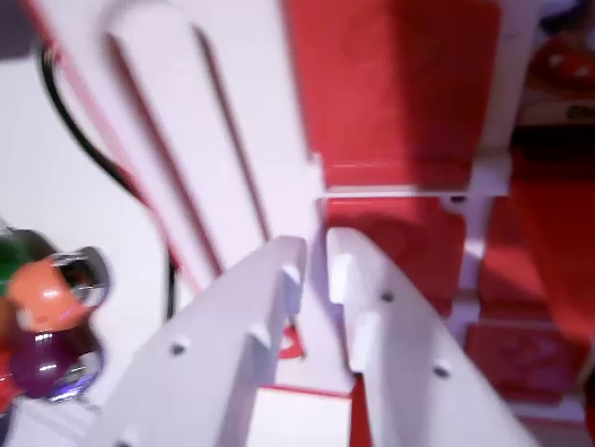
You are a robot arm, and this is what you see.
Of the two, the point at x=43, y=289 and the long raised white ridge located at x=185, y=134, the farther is the point at x=43, y=289.
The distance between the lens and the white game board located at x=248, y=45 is 58 millimeters.
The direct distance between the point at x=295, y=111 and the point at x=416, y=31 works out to 22 millimeters.
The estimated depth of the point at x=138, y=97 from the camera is 70 millimeters.
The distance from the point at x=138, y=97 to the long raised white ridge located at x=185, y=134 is 11 millimeters.
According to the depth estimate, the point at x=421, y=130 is 64 millimeters from the camera.
